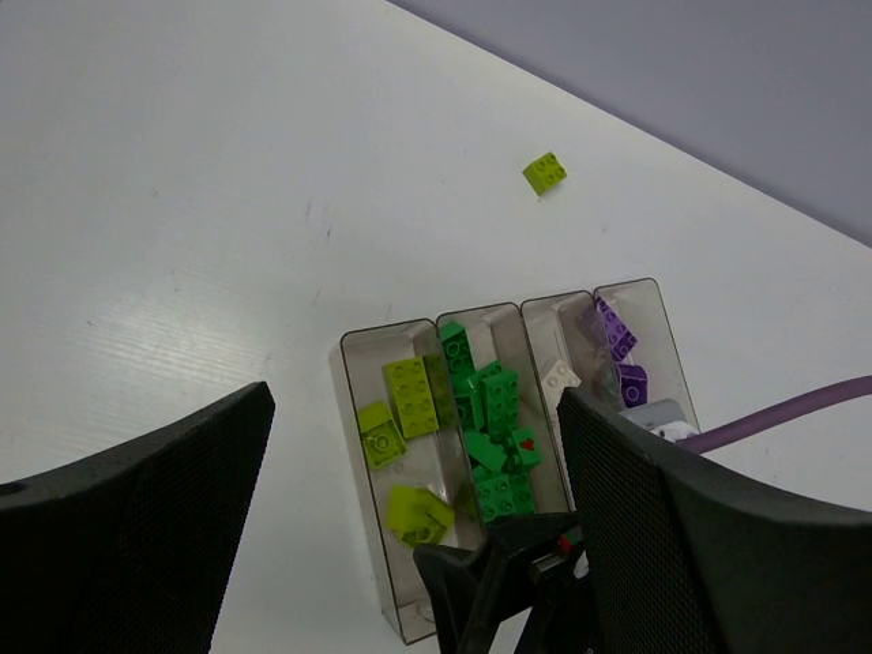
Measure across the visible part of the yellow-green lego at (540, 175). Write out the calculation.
Actual span ≈ 3.6 cm
Edges: (530, 183), (559, 163)
Apparent span = √((559 - 530)² + (183 - 163)²) = 35 px
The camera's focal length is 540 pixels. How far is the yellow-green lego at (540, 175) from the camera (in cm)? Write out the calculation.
Distance from the camera = focal length × actual span / apparent span = 540 × 3.6 / 35 = 55.5 cm
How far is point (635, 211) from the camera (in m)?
0.60
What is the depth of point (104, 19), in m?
0.44
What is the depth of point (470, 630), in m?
0.25
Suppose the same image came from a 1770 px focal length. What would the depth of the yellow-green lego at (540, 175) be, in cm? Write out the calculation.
Distance from the camera = focal length × actual span / apparent span = 1770 × 3.6 / 35 = 182.1 cm
